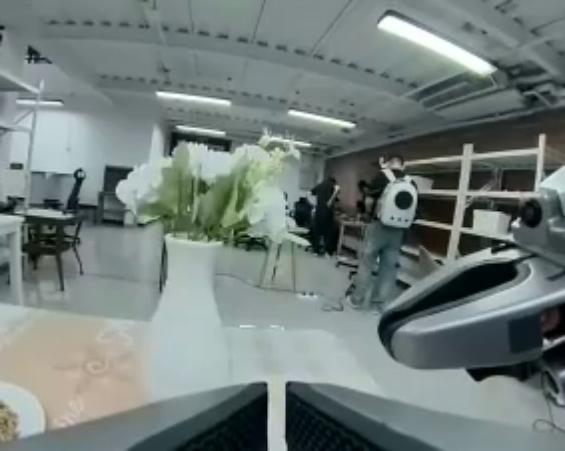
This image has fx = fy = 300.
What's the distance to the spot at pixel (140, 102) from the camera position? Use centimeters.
457.3cm
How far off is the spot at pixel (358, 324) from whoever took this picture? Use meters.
2.901m
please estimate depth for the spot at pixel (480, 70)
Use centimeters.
243.2cm
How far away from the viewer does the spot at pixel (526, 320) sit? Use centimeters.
11.4cm
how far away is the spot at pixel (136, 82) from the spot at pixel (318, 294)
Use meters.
4.383m
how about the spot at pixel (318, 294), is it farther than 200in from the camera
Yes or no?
no
